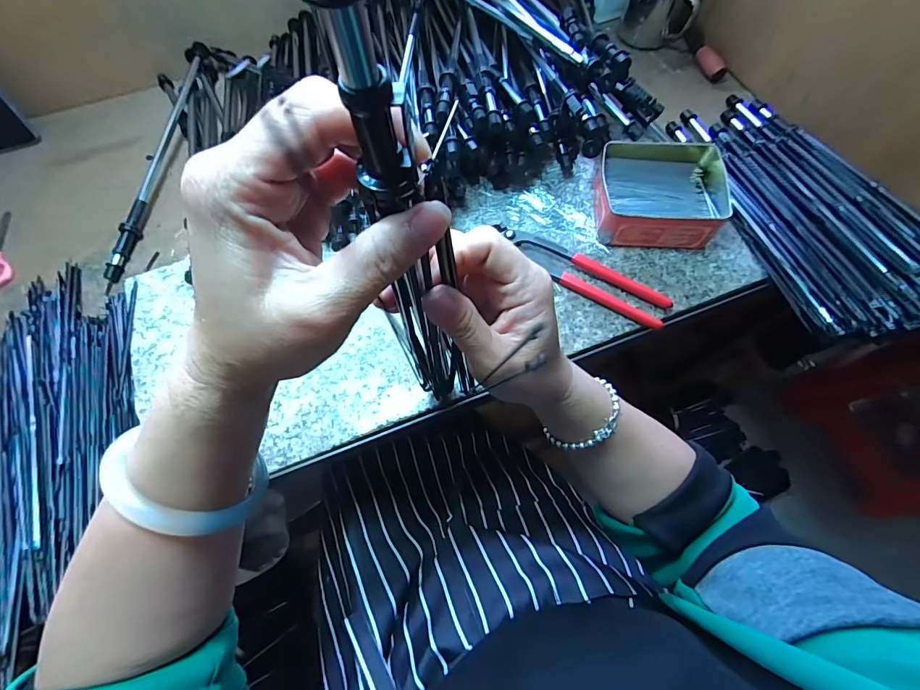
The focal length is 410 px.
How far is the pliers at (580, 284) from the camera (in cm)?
41.8
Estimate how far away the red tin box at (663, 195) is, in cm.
43.1
